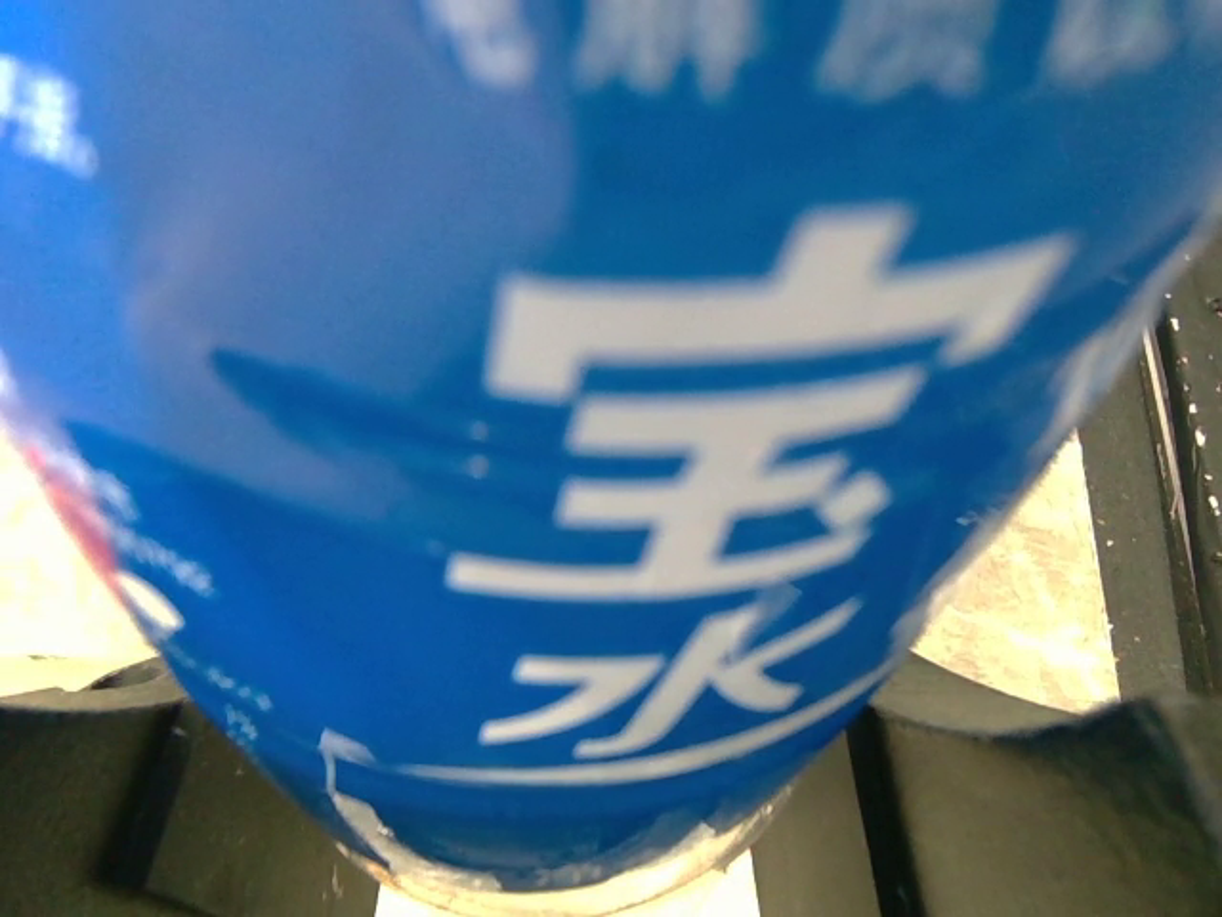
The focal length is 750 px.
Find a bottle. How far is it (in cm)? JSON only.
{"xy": [531, 386], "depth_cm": 4.1}
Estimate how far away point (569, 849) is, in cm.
6.9
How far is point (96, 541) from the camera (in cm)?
5.2
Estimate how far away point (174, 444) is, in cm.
4.4
